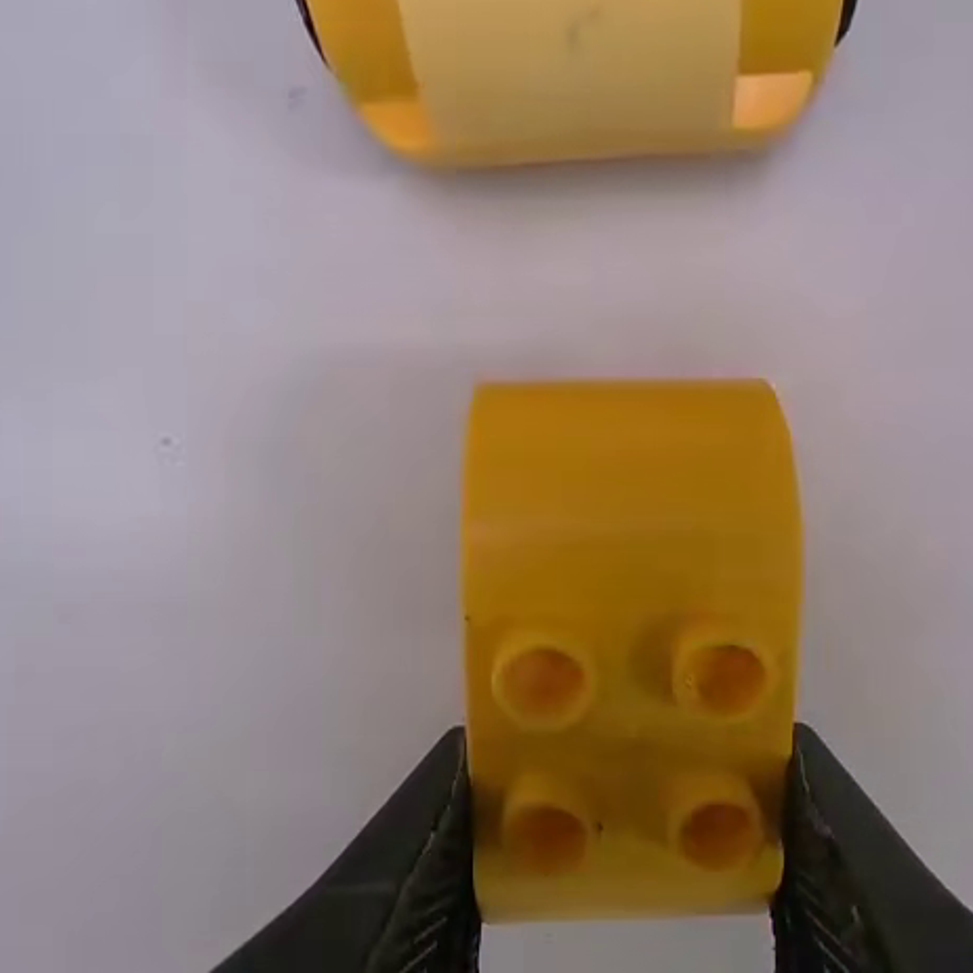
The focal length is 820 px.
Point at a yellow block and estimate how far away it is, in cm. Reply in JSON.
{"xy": [631, 509], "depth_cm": 7.4}
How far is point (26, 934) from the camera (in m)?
0.128
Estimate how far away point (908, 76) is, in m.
0.107
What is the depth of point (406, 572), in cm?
11.8
